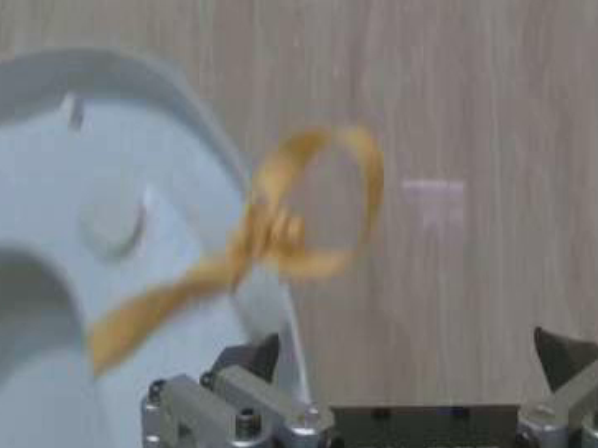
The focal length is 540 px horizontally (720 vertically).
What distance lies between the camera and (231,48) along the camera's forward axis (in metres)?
0.595

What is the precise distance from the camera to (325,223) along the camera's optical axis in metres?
0.558

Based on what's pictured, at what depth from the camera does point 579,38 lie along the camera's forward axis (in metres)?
0.504

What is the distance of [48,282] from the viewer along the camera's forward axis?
340mm

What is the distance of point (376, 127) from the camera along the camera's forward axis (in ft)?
1.807

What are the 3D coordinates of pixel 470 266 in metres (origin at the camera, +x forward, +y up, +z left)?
(0.515, -0.032, -0.171)

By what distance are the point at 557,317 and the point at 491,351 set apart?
0.069 meters

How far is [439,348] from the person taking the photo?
0.518 metres

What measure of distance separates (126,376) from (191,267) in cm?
4.9

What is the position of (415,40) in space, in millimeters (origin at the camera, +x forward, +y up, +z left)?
(547, 146, -124)

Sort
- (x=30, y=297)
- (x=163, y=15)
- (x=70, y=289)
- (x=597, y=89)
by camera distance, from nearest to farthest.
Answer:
(x=70, y=289) < (x=30, y=297) < (x=597, y=89) < (x=163, y=15)

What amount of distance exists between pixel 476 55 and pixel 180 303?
0.383 meters

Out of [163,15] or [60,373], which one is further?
[163,15]

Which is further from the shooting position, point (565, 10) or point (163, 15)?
point (163, 15)

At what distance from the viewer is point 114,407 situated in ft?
0.911

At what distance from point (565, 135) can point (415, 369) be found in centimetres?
23.3

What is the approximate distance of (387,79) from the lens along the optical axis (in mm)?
552

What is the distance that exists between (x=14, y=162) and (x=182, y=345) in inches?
5.53

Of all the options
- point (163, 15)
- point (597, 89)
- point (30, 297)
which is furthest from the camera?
point (163, 15)

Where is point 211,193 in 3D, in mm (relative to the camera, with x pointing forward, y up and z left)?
(306, 13, 46)

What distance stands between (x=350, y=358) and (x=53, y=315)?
0.285m

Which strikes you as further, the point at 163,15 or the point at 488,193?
the point at 163,15

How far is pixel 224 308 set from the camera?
279 mm
